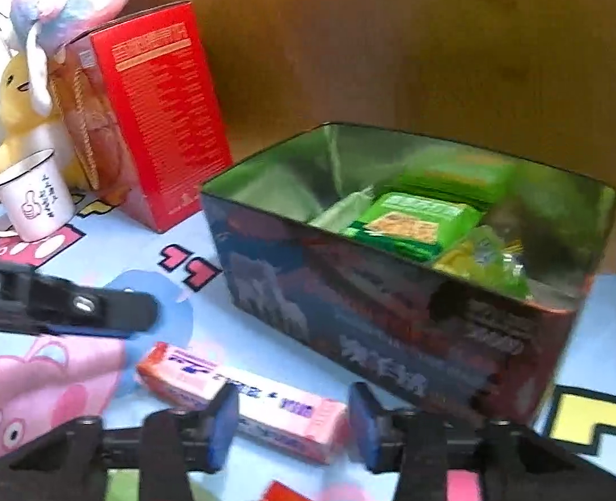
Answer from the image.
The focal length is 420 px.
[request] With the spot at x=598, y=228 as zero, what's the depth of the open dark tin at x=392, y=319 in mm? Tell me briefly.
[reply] Roughly -27 millimeters.
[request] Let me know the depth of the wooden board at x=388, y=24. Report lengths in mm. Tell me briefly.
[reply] It's about 270 millimeters away.
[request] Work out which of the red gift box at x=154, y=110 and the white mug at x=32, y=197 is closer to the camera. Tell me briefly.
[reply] The red gift box is nearer the lens.
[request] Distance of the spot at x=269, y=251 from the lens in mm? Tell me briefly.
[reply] Depth: 210 millimeters.
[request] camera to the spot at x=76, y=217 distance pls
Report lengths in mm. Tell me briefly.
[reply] Somewhere near 457 millimeters.
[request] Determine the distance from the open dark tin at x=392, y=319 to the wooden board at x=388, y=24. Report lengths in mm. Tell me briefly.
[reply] 217 millimeters
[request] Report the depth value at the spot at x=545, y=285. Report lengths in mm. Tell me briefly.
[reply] The depth is 240 millimeters.
